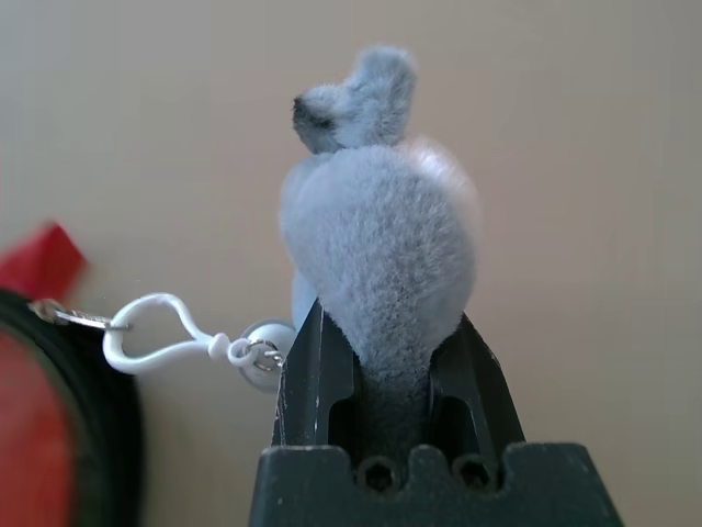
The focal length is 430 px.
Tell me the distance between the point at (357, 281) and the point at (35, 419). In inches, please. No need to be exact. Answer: 4
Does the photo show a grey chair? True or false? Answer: false
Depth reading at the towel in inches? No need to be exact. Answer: can't see any towel
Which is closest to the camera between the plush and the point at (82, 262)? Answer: plush
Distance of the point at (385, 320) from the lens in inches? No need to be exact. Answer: 3
